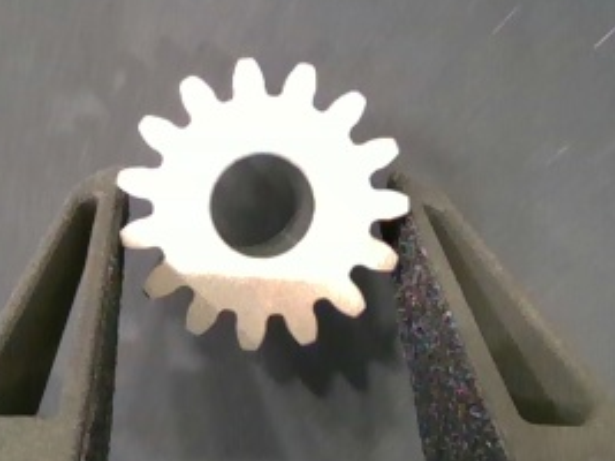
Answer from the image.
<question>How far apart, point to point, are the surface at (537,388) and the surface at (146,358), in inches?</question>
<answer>about 3.5 in</answer>
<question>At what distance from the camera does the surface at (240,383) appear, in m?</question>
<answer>about 0.158 m</answer>
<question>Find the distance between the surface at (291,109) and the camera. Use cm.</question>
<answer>about 10.4 cm</answer>
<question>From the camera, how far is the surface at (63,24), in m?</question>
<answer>about 0.151 m</answer>
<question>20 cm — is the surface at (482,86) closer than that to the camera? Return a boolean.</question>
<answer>true</answer>
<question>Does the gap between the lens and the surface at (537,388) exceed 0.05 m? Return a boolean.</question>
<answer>true</answer>
